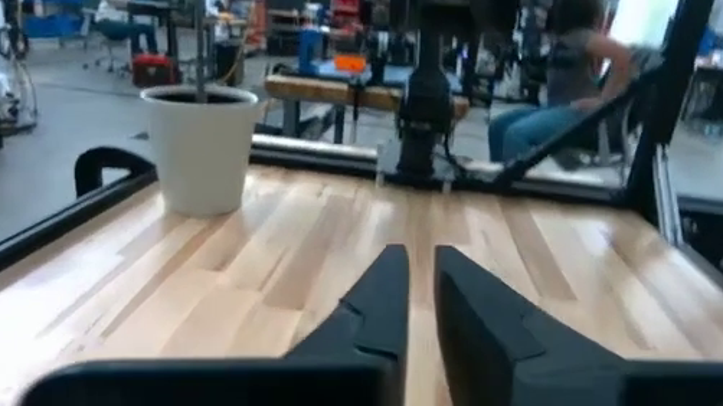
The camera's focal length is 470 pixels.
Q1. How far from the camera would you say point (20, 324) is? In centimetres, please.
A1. 38.3 cm

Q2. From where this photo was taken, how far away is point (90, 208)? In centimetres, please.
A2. 55.9 cm

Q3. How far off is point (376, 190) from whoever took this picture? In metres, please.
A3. 0.736 m

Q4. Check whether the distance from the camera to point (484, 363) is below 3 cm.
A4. No

